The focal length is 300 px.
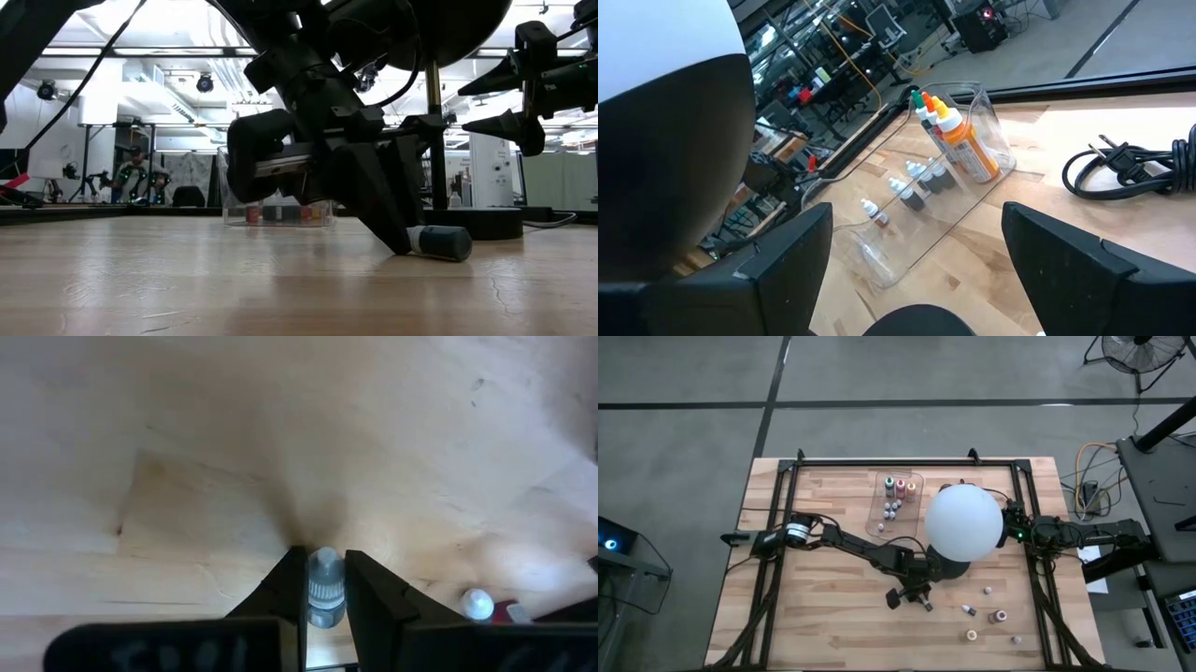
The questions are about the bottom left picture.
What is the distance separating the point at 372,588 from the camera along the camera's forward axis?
0.242 ft

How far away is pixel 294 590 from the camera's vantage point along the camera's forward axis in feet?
0.233

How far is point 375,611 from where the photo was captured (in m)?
0.073

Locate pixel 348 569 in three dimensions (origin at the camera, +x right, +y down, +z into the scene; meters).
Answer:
(0.015, 0.019, 0.095)

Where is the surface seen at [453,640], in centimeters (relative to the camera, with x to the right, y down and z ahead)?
(2.2, 1.9, 4.4)

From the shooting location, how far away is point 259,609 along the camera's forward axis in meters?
0.062

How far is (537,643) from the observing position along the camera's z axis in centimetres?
3.6

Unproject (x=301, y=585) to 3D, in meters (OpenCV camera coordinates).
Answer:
(0.000, 0.019, 0.076)

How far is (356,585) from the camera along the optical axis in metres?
0.086

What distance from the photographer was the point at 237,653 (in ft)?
0.119

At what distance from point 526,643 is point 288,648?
29 millimetres

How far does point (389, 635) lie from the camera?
0.065 m

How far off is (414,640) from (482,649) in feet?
0.059

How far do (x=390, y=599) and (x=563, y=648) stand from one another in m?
0.034

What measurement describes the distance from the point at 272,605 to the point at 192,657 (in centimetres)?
2.9

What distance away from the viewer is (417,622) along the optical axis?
2.32 inches
